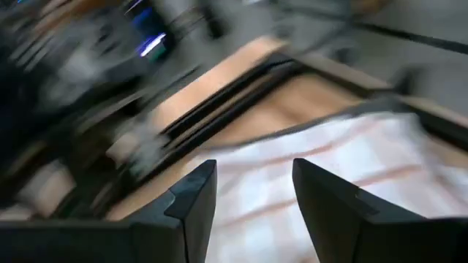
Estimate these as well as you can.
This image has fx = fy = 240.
[request] How far sideways must you move the gripper to be aligned with the cloth @ (358, 158)?
(A) right 12 centimetres
(B) left 12 centimetres
[reply] (A)
[request] Would the cloth @ (358, 158) remain out ahead of the end effector after it moves 16 centimetres forward?
(A) No
(B) Yes
[reply] (A)
